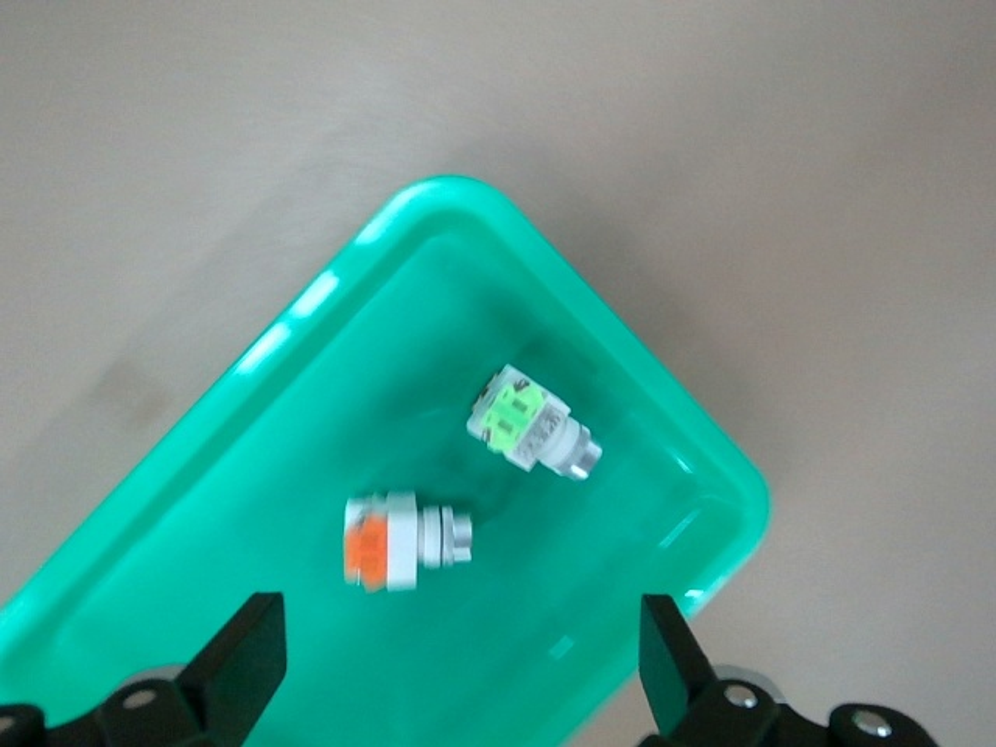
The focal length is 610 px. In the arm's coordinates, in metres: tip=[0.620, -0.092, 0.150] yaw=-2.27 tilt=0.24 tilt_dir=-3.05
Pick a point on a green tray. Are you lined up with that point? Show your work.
Green tray: pixel (347, 400)
Where the gripper would land: (430, 424)
Error right in the image: about -0.040 m
Error up in the image: about 0.016 m
Image right, in the arm's axes = (cos(yaw), sin(yaw)) = (cos(-2.27), sin(-2.27)) = (-0.644, -0.765)
Image up, in the arm's axes = (-sin(yaw), cos(yaw)) = (0.765, -0.644)
Move = error right * image right + error up * image up = -0.040 * (-0.644, -0.765) + 0.016 * (0.765, -0.644) = (0.038, 0.020) m
Target = tip + move = (0.620, -0.092) + (0.038, 0.020) = (0.658, -0.072) m
Distance to move = sqrt(0.038^2 + 0.020^2) = 0.043 m
Lined up (within 0.02 m)? 0.043 >= 0.02, so no
